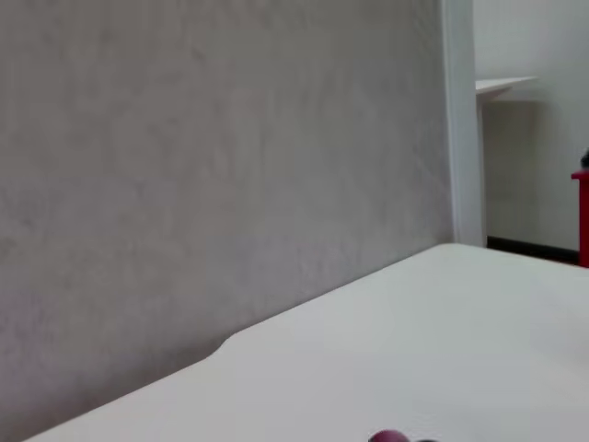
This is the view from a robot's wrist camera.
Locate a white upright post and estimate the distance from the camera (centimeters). (462, 121), 83.8 cm
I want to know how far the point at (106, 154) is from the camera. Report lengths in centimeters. The distance from the camera to the point at (106, 154) comes out to 53.7 cm.
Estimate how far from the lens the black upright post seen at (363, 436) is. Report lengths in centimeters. I can't answer that: there isn't a black upright post in the photo.
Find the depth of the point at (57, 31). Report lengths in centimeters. Along the camera's viewing axis, the point at (57, 31) is 49.9 cm out.
